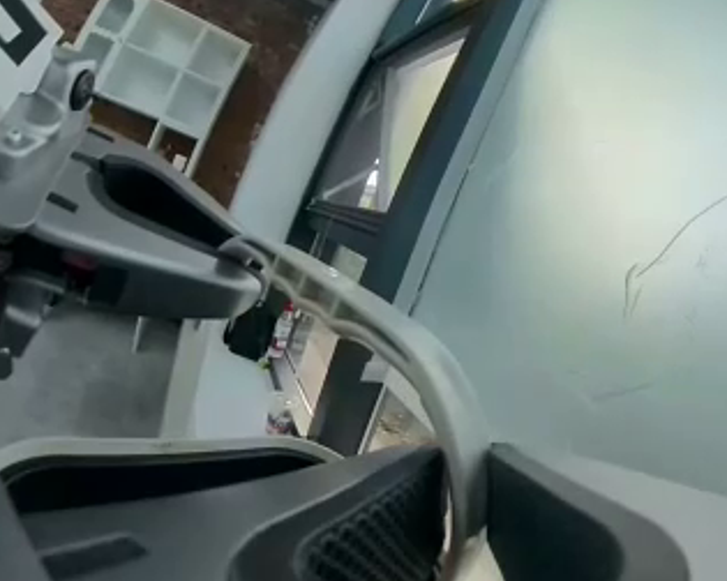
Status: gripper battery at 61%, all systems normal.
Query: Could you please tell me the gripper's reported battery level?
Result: 61%
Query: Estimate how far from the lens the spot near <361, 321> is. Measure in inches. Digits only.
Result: 4.8
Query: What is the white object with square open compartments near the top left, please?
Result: It is a white shelving unit with open cubbies.
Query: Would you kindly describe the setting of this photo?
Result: It is an indoor room with a dark-framed window, pale walls and a grey floor.
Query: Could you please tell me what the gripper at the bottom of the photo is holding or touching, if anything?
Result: A curved, pale grey plastic strip
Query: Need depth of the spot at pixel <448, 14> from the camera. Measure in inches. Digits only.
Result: 37.5
